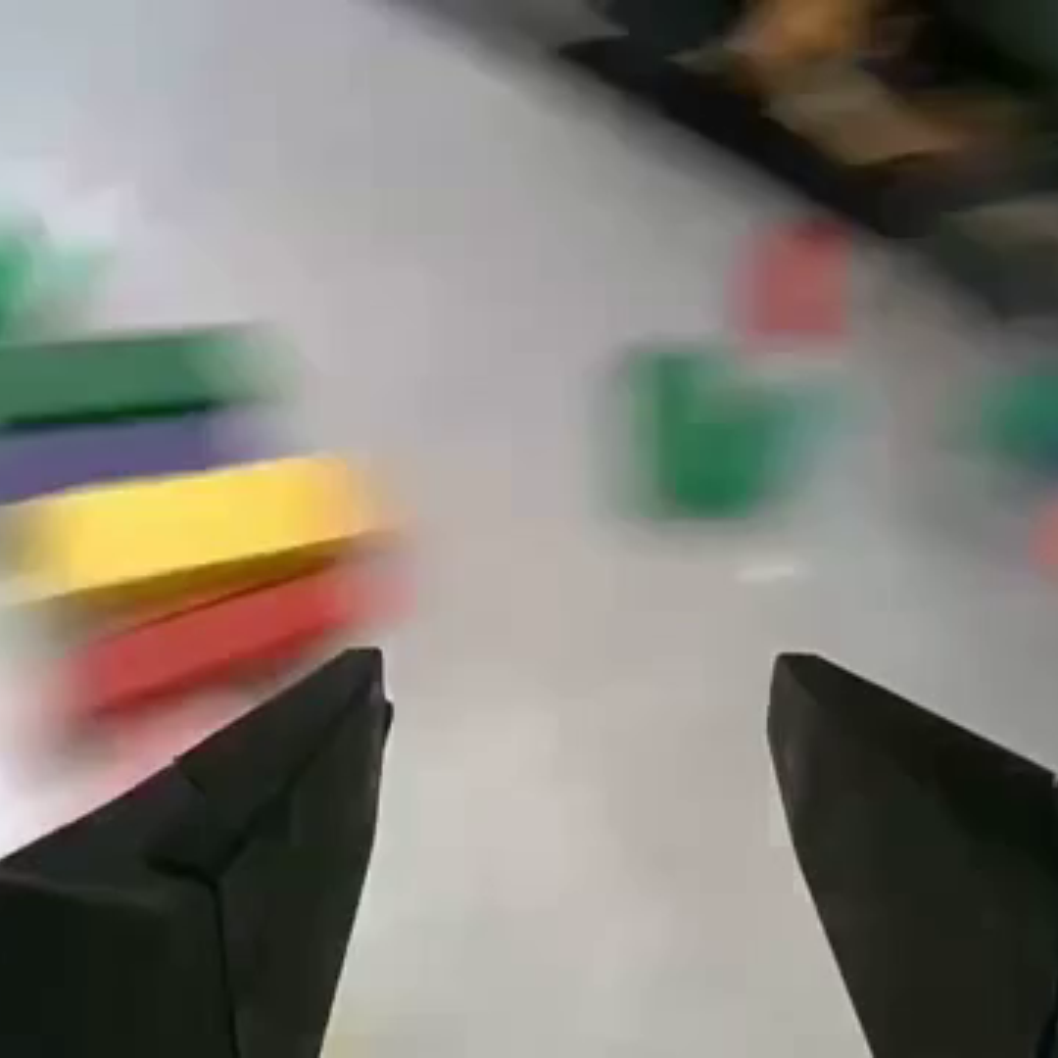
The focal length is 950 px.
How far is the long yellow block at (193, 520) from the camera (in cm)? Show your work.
Actual size ≈ 2.7 cm
Edges: (187, 478), (204, 592)
Apparent size = √((204 - 187)² + (592 - 478)²) = 115 px
Distance from the camera = focal length × actual size / apparent size = 950 × 2.7 / 115 = 22.3 cm
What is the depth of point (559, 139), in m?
0.430
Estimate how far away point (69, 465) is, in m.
0.222
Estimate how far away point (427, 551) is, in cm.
28.3
